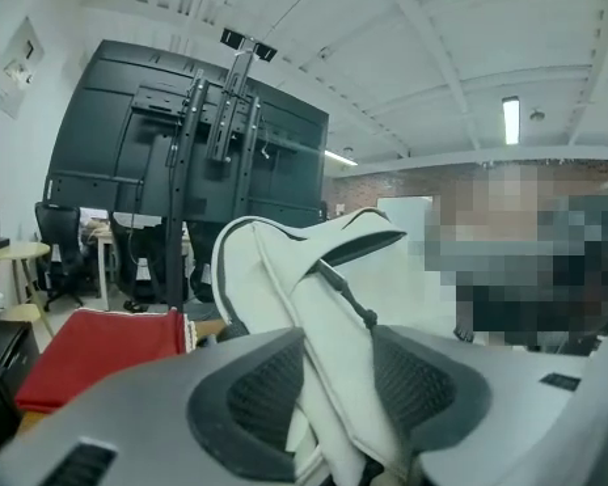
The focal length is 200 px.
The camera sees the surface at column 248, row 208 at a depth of 0.812m.
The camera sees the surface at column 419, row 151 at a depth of 3.746m.
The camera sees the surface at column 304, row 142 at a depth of 0.943m.
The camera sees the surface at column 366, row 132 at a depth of 3.354m.
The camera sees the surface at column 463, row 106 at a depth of 1.694m.
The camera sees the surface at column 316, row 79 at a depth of 2.130m.
